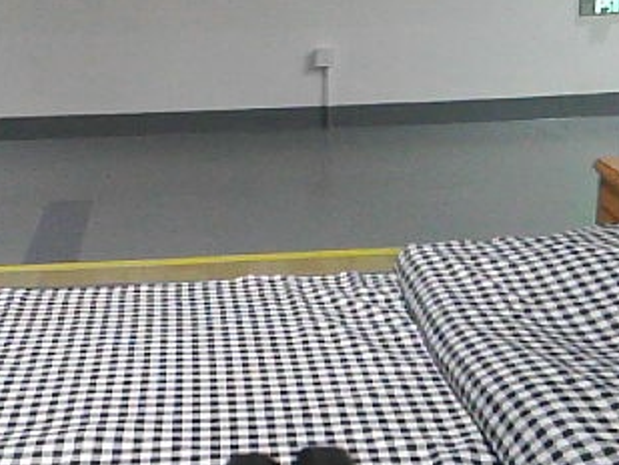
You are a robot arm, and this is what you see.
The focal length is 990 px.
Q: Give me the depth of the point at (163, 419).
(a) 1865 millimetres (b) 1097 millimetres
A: (b)
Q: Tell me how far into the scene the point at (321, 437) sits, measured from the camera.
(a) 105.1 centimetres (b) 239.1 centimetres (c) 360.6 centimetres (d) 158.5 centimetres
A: (a)
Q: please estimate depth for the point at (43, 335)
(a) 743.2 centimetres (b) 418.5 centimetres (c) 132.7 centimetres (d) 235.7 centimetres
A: (c)
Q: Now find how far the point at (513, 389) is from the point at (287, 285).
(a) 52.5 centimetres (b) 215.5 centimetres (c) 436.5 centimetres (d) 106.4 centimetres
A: (a)
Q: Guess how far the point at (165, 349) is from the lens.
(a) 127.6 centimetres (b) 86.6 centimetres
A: (a)
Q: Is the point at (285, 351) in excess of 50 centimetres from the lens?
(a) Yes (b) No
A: (a)
